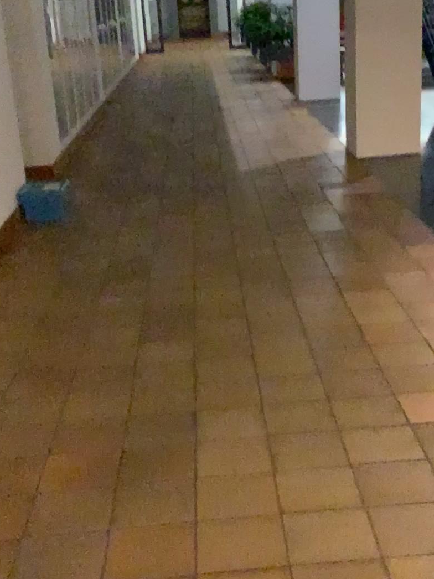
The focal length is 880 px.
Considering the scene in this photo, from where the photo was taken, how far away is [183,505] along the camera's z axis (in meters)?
2.71

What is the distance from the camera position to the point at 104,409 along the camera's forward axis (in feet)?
11.1

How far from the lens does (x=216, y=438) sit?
123 inches

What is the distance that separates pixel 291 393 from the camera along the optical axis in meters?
3.43

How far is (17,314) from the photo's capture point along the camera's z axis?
14.7 ft

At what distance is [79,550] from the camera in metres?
2.51

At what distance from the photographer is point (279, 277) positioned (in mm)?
4825

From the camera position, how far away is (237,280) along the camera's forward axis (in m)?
4.81

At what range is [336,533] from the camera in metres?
2.49
